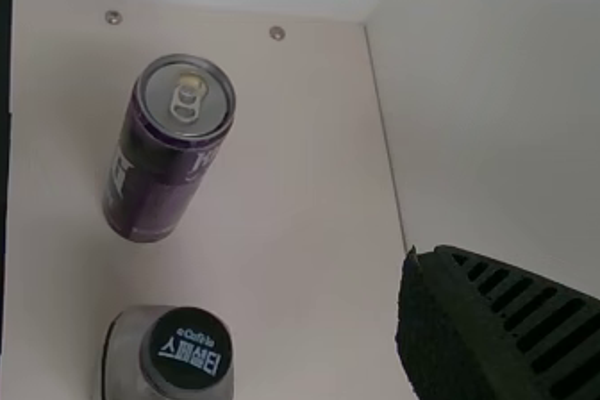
Can I get the width of the can seen at <183, 100>? No need to be exact.
Approx. 5 centimeters.
